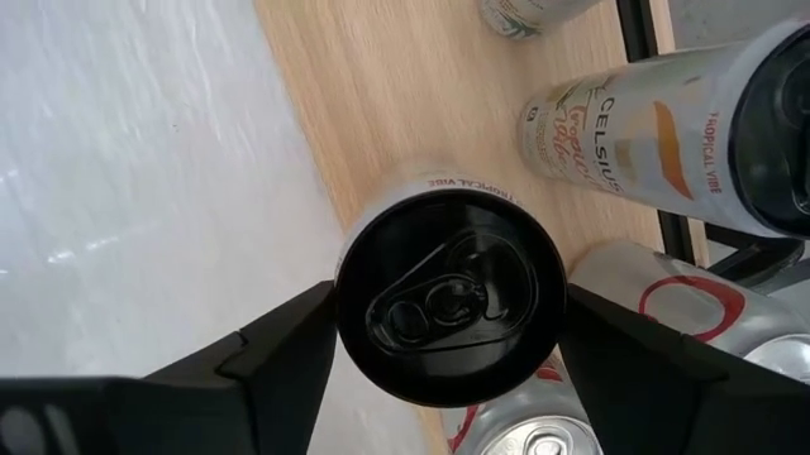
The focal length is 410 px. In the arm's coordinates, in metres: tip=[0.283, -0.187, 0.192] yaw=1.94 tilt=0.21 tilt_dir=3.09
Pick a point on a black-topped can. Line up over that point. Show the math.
Black-topped can: pixel (451, 279)
Where the gripper would land: (448, 298)
Error right in the picture ≈ -0.002 m
Error up in the picture ≈ 0.009 m
Picture right, in the arm's axes = (cos(yaw), sin(yaw)) = (cos(1.94), sin(1.94)) = (-0.361, 0.933)
Picture up, in the arm's axes = (-sin(yaw), cos(yaw)) = (-0.933, -0.361)
Move = error right × picture right + error up × picture up = -0.002 × (-0.361, 0.933) + 0.009 × (-0.933, -0.361) = (-0.008, -0.005) m
New position = tip + move = (0.283, -0.187) + (-0.008, -0.005) = (0.275, -0.192) m
Length of the move = √((-0.008)² + (-0.005)²) = 0.009 m
Lined up to begin with (within 0.02 m)? 0.009 < 0.02, so yes
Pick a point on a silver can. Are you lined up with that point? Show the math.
Silver can: pixel (533, 421)
Where the gripper would land: (448, 298)
Error right in the picture ≈ 0.040 m
Error up in the picture ≈ -0.060 m
Picture right, in the arm's axes = (cos(yaw), sin(yaw)) = (cos(1.94), sin(1.94)) = (-0.361, 0.933)
Picture up, in the arm's axes = (-sin(yaw), cos(yaw)) = (-0.933, -0.361)
Move = error right × picture right + error up × picture up = 0.040 × (-0.361, 0.933) + (-0.060) × (-0.933, -0.361) = (0.042, 0.059) m
New position = tip + move = (0.283, -0.187) + (0.042, 0.059) = (0.325, -0.128) m
Length of the move = √(0.042² + 0.059²) = 0.072 m
Lined up (within 0.02 m)? 0.072 ≥ 0.02, so no
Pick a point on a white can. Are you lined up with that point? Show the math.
White can: pixel (522, 19)
Where the gripper would land: (448, 298)
Error right in the picture ≈ 0.055 m
Error up in the picture ≈ 0.106 m
Picture right, in the arm's axes = (cos(yaw), sin(yaw)) = (cos(1.94), sin(1.94)) = (-0.361, 0.933)
Picture up, in the arm's axes = (-sin(yaw), cos(yaw)) = (-0.933, -0.361)
Move = error right × picture right + error up × picture up = 0.055 × (-0.361, 0.933) + 0.106 × (-0.933, -0.361) = (-0.119, 0.013) m
New position = tip + move = (0.283, -0.187) + (-0.119, 0.013) = (0.164, -0.174) m
Length of the move = √((-0.119)² + 0.013²) = 0.120 m
Lined up (within 0.02 m)? 0.120 ≥ 0.02, so no
